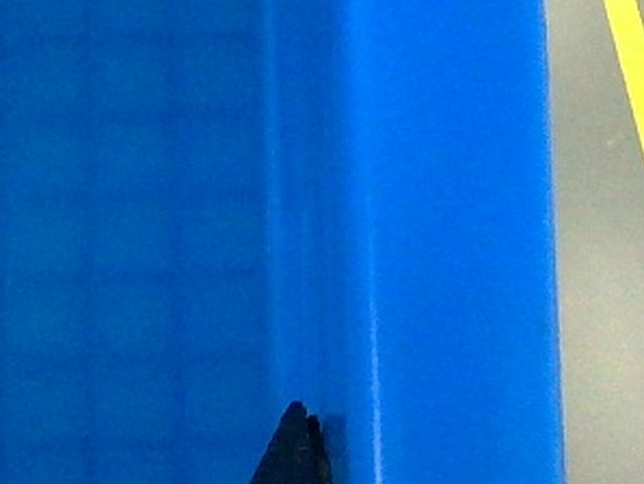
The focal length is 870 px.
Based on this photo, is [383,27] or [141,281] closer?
[383,27]

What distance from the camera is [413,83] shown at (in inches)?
2.71

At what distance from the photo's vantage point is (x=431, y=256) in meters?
0.068

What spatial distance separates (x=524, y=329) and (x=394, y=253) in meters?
0.012

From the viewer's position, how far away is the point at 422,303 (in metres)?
0.068

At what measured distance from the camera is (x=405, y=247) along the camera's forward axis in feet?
0.222

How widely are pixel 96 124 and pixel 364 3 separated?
16.6cm

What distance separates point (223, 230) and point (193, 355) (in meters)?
0.035

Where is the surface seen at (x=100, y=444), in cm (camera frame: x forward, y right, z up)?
(22.2, -5.7, -5.2)

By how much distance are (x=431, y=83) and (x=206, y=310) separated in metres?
0.168

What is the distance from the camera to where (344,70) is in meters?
0.073

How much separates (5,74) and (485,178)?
186 mm

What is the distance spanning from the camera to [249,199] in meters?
0.230

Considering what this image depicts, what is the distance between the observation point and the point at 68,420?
212mm

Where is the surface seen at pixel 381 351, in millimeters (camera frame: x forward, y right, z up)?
(67, 5, -8)

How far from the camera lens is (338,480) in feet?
0.244

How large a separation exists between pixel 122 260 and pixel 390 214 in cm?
16.4

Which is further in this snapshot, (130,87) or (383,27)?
(130,87)

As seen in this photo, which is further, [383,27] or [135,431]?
[135,431]

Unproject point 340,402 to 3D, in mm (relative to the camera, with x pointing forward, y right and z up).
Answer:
(75, 2, -14)

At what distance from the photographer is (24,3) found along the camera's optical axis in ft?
0.741
